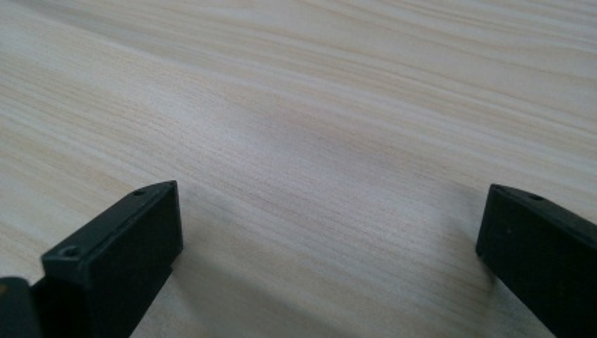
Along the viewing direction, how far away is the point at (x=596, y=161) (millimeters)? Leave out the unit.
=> 144
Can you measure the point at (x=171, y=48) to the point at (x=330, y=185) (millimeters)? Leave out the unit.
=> 127
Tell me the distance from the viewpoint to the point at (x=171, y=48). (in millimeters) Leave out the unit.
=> 182
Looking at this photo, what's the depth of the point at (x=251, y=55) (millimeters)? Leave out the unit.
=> 178
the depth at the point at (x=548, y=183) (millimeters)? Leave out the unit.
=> 140
